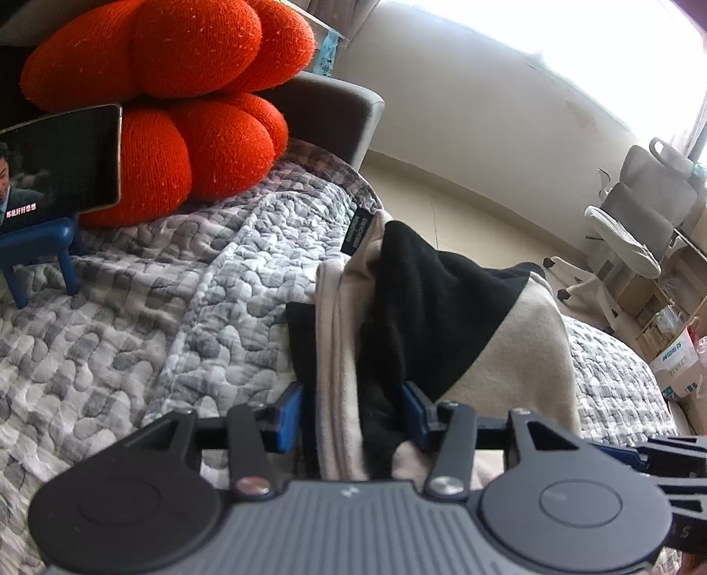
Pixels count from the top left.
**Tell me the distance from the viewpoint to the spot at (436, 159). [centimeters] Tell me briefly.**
The range from the camera to the spot at (436, 159) is 180.6 cm.

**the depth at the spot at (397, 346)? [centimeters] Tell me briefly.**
The distance between the lens and the spot at (397, 346) is 15.9 cm.

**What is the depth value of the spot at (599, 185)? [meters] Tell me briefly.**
From the lens, the spot at (599, 185) is about 1.624 m away.

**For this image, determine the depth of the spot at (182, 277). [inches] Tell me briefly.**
The spot at (182, 277) appears at a camera distance of 8.2 in.

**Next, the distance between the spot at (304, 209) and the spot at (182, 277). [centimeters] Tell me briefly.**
Measured point to point, the spot at (304, 209) and the spot at (182, 277) are 17.8 cm apart.

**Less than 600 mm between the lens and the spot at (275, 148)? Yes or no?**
Yes

